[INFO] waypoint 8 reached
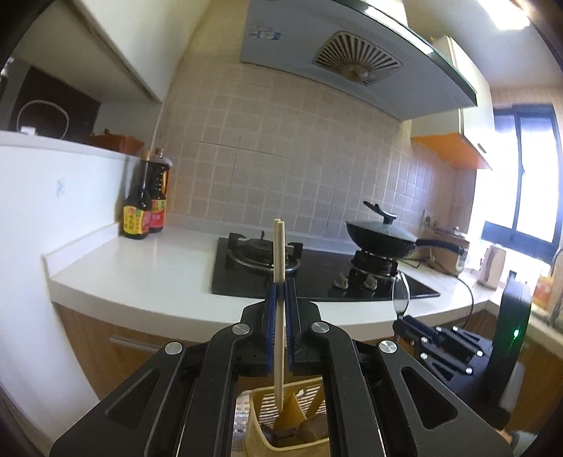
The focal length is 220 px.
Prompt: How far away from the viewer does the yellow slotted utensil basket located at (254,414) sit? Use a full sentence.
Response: Looking through the camera, the yellow slotted utensil basket located at (254,414) is about 13.6 centimeters away.

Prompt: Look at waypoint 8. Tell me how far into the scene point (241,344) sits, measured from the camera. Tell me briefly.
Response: Looking through the camera, point (241,344) is about 7.1 centimeters away.

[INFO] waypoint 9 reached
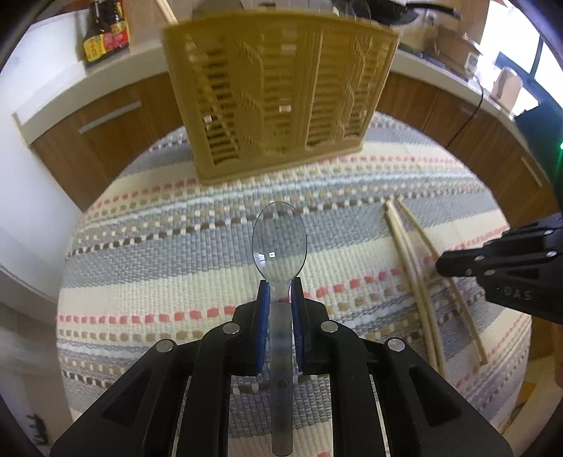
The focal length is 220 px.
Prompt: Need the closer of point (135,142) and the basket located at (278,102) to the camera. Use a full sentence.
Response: Of the two, point (135,142) and the basket located at (278,102), the one nearest the camera is the basket located at (278,102).

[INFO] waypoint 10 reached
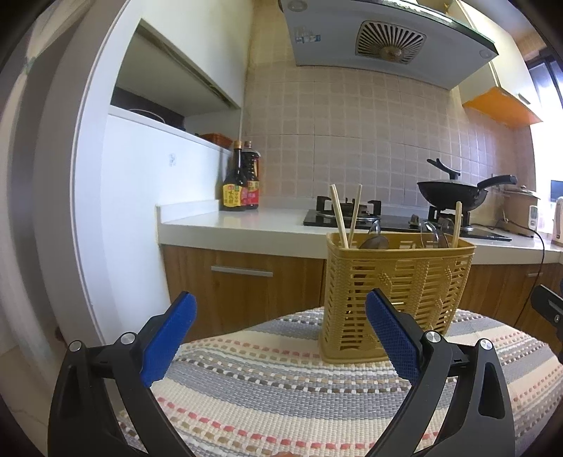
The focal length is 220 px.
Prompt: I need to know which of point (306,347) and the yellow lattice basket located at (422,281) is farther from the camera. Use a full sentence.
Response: Of the pair point (306,347) and the yellow lattice basket located at (422,281), the one farther out is point (306,347).

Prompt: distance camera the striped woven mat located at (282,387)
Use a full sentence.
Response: The striped woven mat located at (282,387) lies at roughly 18.7 centimeters from the camera.

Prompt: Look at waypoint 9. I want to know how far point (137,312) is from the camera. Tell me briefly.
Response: The depth of point (137,312) is 13.0 centimeters.

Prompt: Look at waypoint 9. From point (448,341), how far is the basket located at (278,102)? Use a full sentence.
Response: Measured in 3D, the distance from point (448,341) to the basket located at (278,102) is 23.7 centimeters.

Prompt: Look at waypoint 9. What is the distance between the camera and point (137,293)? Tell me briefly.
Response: In camera coordinates, point (137,293) has a depth of 13.7 centimeters.

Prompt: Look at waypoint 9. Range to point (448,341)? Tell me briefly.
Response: Looking through the camera, point (448,341) is about 12.5 centimeters away.

